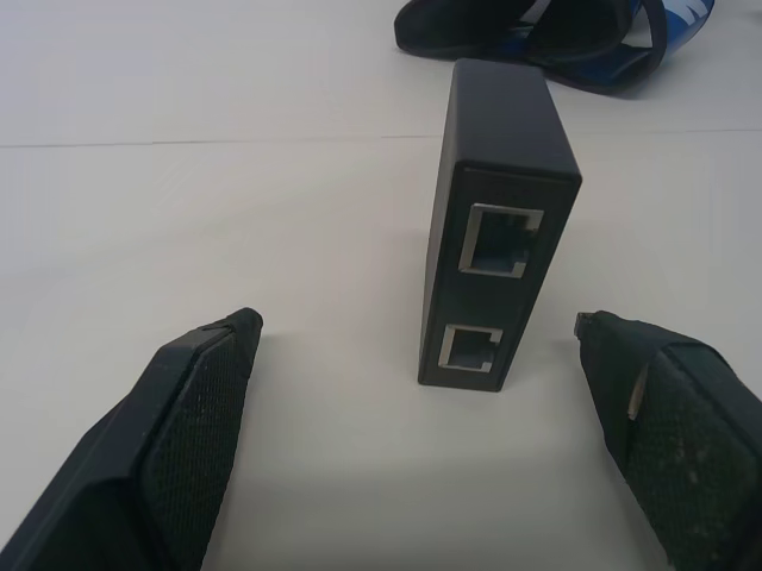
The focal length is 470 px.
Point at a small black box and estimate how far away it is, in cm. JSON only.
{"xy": [508, 181], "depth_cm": 7.0}
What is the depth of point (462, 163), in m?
0.070
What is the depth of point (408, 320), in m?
0.117
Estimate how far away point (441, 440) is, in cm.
9.8
